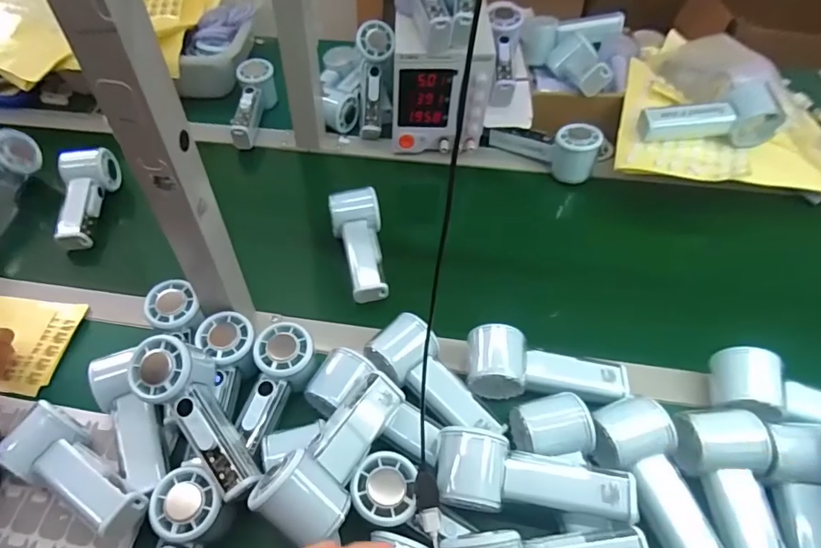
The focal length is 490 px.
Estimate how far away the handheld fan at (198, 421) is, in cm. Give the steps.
Endpoints: (142, 341), (258, 480)
True size: about 15.6 cm
Apparent size = sqrt((258 - 142)^2 + (480 - 341)^2) = 181 px
Depth = focal length * true size / apparent size = 490 * 15.6 / 181 = 42.2 cm
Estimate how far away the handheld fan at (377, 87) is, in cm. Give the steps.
Endpoints: (374, 19), (374, 139)
True size: about 17.8 cm
Apparent size = 139 - 19 = 120 px
Depth = focal length * true size / apparent size = 490 * 17.8 / 120 = 72.7 cm
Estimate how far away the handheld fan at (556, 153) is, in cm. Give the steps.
Endpoints: (489, 146), (605, 139)
True size: about 16.2 cm
Apparent size = sqrt((605 - 489)^2 + (146 - 139)^2) = 116 px
Depth = focal length * true size / apparent size = 490 * 16.2 / 116 = 68.4 cm
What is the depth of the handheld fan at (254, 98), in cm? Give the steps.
Endpoints: (259, 58), (249, 150)
True size: about 14.4 cm
Apparent size = sqrt((259 - 249)^2 + (150 - 58)^2) = 93 px
Depth = focal length * true size / apparent size = 490 * 14.4 / 93 = 75.9 cm
